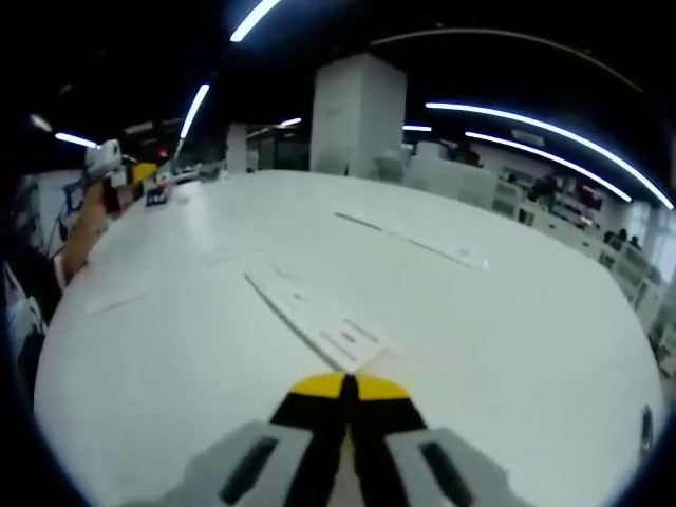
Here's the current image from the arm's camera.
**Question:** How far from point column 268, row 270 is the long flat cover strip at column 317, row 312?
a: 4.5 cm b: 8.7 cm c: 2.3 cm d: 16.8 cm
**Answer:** b

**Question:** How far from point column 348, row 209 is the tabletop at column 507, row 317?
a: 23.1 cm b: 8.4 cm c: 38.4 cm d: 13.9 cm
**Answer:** c

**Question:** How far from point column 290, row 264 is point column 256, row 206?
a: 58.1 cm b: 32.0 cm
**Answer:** b

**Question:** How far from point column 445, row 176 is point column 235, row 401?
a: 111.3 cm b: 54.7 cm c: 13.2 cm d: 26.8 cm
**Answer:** a

